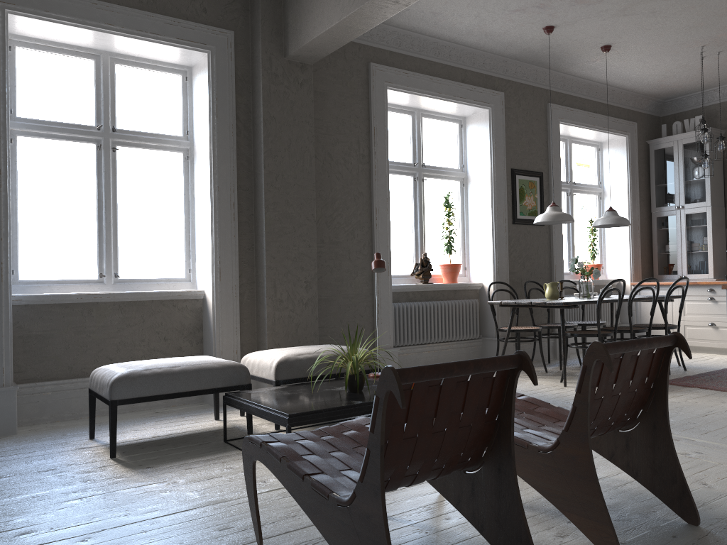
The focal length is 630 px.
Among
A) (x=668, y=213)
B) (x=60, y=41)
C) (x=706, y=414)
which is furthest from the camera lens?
(x=668, y=213)

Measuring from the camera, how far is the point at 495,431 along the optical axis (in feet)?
6.44

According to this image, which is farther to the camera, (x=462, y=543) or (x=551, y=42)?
(x=551, y=42)

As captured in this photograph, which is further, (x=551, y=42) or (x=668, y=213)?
(x=668, y=213)

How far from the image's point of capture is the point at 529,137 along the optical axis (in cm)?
714

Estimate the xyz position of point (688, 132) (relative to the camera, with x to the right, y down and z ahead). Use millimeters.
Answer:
(3778, -1780, 7981)

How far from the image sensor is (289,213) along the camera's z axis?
16.8ft

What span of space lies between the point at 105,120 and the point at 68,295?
1.39 m

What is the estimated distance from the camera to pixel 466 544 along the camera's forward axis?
221 centimetres

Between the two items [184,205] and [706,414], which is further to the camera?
[184,205]

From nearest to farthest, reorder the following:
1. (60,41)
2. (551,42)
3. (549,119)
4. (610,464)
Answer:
(610,464) → (60,41) → (551,42) → (549,119)

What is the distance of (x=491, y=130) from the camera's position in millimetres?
6754

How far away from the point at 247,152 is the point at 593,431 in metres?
3.71

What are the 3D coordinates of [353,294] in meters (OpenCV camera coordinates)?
(-0.34, 0.20, 5.68)

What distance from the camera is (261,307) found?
5.04 metres

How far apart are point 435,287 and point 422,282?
153 mm

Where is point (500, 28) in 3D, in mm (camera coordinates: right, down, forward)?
(1041, -2303, 5938)

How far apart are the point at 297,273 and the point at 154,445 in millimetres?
1860

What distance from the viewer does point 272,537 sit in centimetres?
231

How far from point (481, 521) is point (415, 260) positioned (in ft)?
15.4

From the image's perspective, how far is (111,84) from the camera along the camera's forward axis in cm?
489

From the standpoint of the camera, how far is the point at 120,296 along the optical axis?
4.67 meters

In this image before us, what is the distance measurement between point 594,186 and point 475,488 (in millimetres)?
7127
